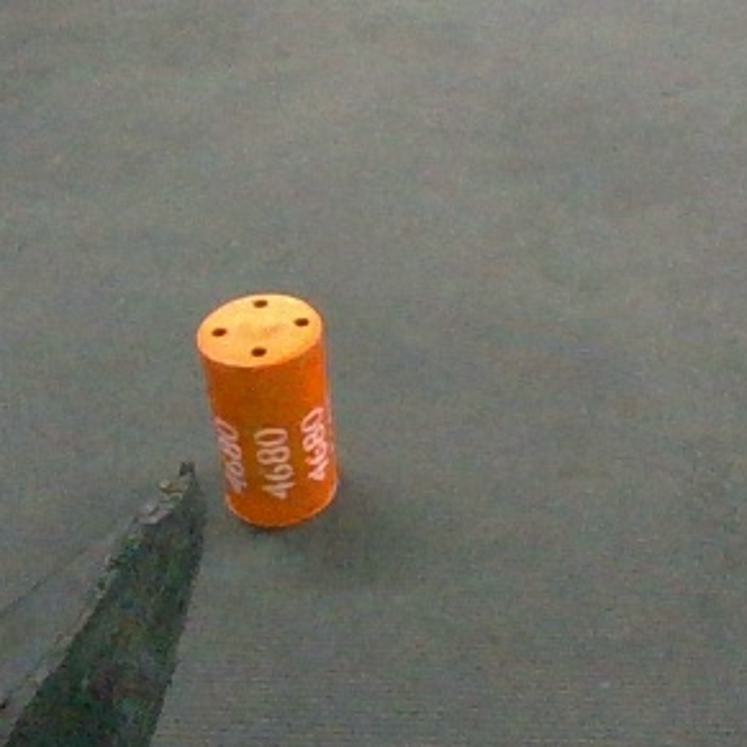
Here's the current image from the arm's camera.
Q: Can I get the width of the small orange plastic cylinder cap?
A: 1.6 inches
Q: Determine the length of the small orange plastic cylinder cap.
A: 3.5 inches
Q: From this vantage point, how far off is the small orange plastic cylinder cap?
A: 14.5 inches
